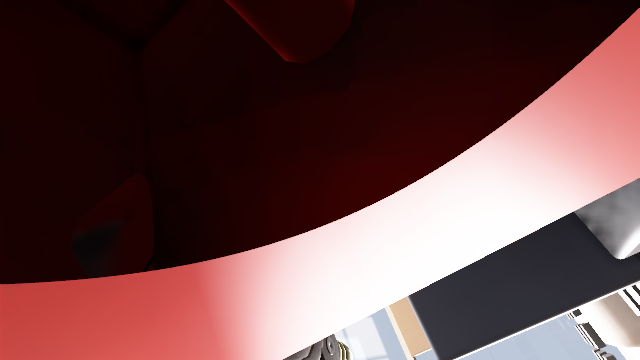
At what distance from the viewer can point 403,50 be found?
0.06 metres

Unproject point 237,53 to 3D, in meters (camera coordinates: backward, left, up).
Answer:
(-0.089, 0.021, 0.033)

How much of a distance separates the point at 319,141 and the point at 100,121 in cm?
6.6

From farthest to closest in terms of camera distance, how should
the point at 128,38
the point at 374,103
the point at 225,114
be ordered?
1. the point at 128,38
2. the point at 225,114
3. the point at 374,103

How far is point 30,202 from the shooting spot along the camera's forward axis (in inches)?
2.59

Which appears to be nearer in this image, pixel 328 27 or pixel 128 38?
pixel 328 27

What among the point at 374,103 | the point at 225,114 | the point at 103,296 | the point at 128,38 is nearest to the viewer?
the point at 103,296

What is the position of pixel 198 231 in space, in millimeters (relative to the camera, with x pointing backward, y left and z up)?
(-74, 26, -11)

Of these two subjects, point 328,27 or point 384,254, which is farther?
point 328,27

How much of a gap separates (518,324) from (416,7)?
191mm

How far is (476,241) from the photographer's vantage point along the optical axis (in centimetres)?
3.3

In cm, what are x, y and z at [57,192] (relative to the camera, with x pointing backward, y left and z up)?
(-7.1, 5.4, -0.3)

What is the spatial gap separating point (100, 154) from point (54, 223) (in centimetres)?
2.4

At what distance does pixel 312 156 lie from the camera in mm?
64

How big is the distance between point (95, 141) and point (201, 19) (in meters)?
0.05

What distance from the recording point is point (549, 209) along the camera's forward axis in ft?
0.11

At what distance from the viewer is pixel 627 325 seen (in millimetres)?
317

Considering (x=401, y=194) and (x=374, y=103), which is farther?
(x=374, y=103)

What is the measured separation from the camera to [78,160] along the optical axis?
0.08 metres

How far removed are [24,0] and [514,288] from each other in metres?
0.24

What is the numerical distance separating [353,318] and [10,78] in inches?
3.56

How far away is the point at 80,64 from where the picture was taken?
0.10 m

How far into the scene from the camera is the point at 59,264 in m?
0.06
